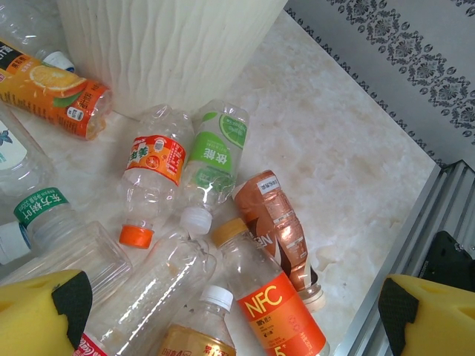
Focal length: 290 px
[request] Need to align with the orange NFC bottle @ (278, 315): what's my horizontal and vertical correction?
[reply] 41 millimeters to the right / 159 millimeters down
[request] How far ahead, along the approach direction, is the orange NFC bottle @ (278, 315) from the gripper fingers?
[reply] 118 millimeters
